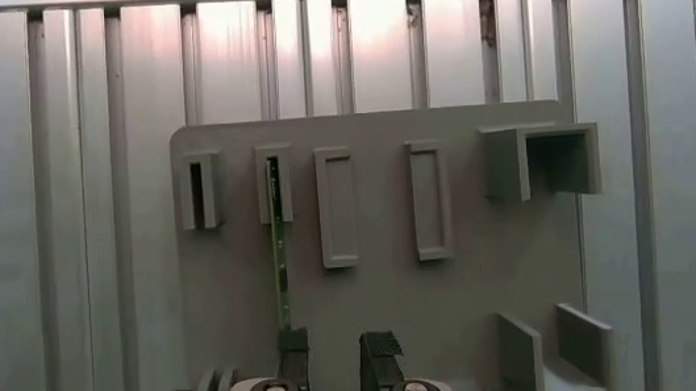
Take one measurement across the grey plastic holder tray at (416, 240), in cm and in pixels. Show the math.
Real size ≈ 20.5 cm
Edge pixels: (184, 299), (579, 269)
Apparent size = √((579 - 184)² + (299 - 269)²) = 396 px
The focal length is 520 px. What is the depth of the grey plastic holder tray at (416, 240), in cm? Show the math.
Distance from the camera = focal length × real size / apparent size = 520 × 20.5 / 396 = 26.9 cm
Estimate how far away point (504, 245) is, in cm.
27.0
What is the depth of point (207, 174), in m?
0.246
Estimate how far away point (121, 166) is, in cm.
27.2
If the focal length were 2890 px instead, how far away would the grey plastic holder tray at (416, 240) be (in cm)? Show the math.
Distance from the camera = focal length × real size / apparent size = 2890 × 20.5 / 396 = 149.6 cm
